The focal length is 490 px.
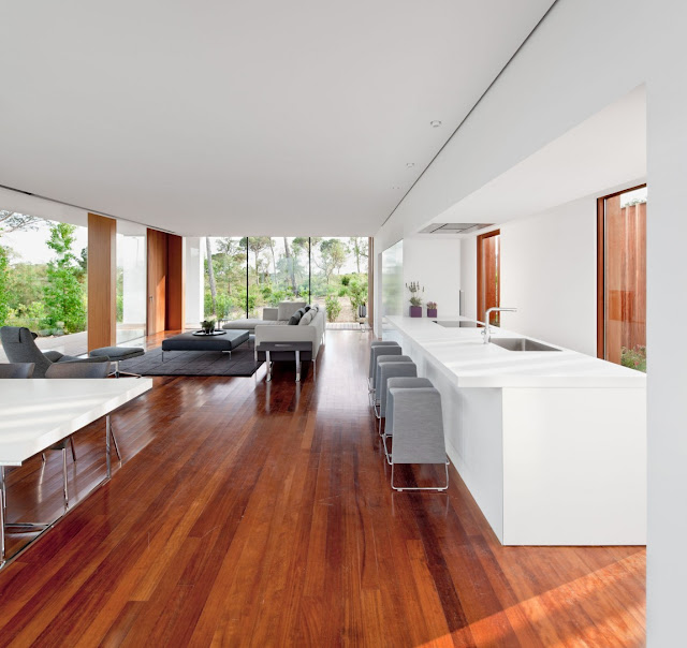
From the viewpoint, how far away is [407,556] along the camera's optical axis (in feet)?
7.76

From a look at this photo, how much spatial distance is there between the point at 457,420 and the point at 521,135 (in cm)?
198

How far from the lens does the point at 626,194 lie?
4.12 m

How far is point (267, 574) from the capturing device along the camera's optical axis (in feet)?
7.25

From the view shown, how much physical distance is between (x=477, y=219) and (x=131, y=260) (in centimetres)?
975

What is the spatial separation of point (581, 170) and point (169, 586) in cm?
290

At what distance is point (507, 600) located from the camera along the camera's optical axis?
203 cm

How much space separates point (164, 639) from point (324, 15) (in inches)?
102

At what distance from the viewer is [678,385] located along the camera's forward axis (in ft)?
4.18

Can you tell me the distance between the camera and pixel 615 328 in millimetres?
4270

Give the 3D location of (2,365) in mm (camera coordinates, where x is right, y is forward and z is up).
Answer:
(-2364, 3369, -287)

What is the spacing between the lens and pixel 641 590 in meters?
2.08

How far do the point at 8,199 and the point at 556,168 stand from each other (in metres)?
6.73

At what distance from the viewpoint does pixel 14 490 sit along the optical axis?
10.3 feet

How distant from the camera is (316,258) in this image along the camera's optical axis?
1408cm

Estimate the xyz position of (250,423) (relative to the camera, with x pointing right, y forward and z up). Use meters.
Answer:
(-0.89, 4.66, -0.95)

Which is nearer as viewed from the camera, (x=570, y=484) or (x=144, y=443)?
(x=570, y=484)

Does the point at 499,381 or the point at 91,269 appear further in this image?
the point at 91,269

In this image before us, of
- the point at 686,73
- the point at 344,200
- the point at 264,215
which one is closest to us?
the point at 686,73

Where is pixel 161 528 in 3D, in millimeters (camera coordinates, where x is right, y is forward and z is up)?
(-987, 2635, -1109)

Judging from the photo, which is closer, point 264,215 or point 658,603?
point 658,603

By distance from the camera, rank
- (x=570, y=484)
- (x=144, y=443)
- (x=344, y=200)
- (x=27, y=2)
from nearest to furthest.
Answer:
(x=27, y=2) → (x=570, y=484) → (x=144, y=443) → (x=344, y=200)

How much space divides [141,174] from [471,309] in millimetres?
5193
